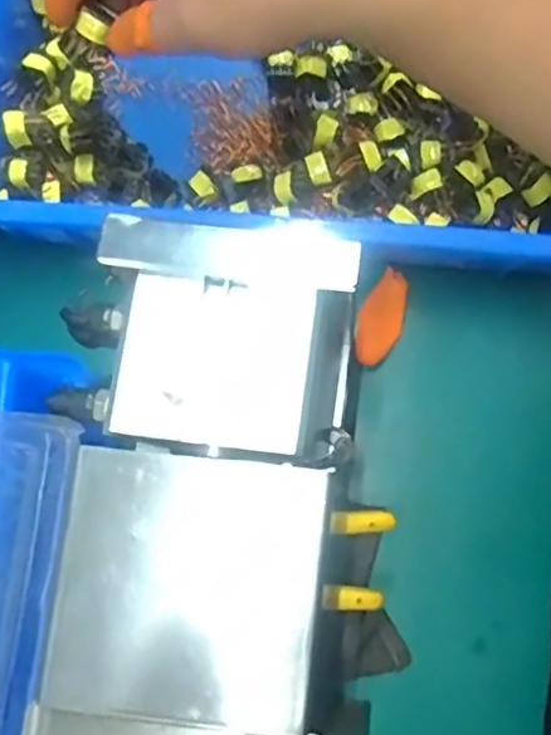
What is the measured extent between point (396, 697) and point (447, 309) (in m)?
0.216

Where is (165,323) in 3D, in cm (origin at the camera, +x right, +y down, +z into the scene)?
(-4.2, -1.7, 27.4)

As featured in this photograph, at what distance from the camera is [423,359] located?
1.331 feet

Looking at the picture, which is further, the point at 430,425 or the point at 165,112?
the point at 165,112

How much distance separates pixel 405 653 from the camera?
1.216 ft

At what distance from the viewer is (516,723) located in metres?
0.362

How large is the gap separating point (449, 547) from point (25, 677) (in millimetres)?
224

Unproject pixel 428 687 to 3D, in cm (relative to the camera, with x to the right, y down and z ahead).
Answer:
(8.1, 17.0, 36.7)

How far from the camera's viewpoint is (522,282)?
16.11 inches

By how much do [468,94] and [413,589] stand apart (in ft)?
0.837

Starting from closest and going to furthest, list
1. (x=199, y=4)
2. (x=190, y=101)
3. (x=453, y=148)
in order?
(x=199, y=4), (x=453, y=148), (x=190, y=101)

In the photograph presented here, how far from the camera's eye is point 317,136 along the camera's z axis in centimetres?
41.0

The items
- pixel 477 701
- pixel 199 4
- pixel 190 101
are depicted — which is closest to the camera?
pixel 199 4

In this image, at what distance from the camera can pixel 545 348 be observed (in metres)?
0.402

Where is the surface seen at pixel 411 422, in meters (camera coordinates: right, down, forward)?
(0.079, 0.032, 0.401)

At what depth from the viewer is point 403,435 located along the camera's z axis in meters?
0.400

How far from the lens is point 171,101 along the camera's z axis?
447 mm

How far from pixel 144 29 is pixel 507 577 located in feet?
1.086

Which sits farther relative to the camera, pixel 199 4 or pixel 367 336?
pixel 367 336

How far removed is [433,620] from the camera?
14.74 inches

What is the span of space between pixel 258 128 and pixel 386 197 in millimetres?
94

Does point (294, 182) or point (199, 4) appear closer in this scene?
point (199, 4)

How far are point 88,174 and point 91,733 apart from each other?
0.297 meters
